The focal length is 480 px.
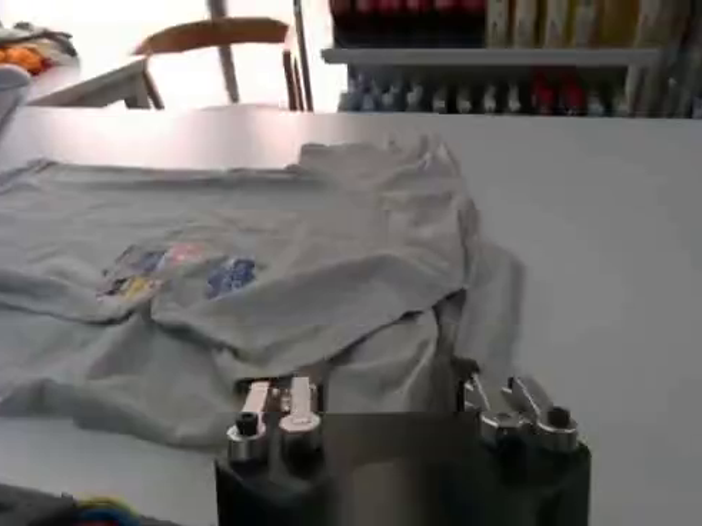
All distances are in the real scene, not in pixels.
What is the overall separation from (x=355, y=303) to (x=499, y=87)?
4.293 ft

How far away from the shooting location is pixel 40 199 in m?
0.544

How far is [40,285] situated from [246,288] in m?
0.171

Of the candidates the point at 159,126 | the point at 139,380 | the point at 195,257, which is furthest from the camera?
the point at 159,126

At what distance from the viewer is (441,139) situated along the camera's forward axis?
58.7cm

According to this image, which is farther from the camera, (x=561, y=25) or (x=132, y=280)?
(x=561, y=25)

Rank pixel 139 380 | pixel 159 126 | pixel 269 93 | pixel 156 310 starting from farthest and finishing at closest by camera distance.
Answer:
1. pixel 269 93
2. pixel 159 126
3. pixel 156 310
4. pixel 139 380

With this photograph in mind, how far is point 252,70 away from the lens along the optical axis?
2118 millimetres

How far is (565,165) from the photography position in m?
0.517

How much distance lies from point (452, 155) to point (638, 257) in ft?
0.827

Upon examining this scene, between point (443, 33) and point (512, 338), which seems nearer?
point (512, 338)

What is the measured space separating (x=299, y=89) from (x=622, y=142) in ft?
3.914

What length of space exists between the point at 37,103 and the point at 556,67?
4.282 ft

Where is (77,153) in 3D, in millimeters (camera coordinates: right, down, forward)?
(-368, -147, 657)

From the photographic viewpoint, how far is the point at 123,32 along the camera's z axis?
222.8 cm

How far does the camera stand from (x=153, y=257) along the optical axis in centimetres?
42.1

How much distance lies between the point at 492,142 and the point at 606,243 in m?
0.235

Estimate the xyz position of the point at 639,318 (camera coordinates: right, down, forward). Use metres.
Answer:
(0.200, 0.038, 0.316)

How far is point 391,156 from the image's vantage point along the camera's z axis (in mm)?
562

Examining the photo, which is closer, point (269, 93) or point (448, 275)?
point (448, 275)

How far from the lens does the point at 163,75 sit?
224.1cm

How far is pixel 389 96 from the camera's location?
55.42 inches

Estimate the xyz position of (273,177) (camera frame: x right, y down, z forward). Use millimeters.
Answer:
(-84, -93, 526)
